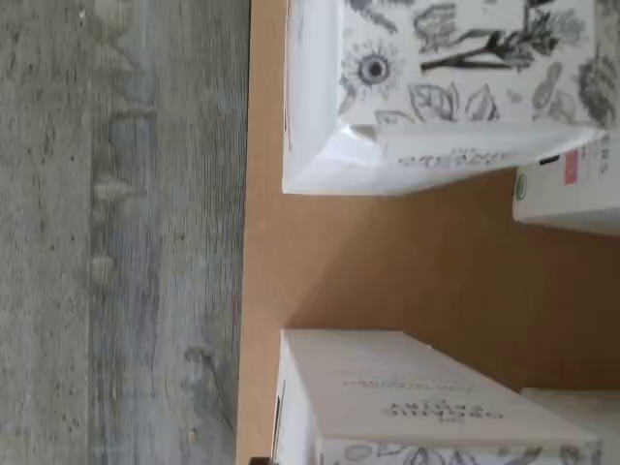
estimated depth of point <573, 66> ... 0.125 meters.
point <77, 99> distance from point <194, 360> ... 0.175 meters.
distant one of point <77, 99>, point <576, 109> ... Point <77, 99>.
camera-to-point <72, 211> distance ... 0.357 meters.
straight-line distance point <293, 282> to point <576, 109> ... 0.200 meters.
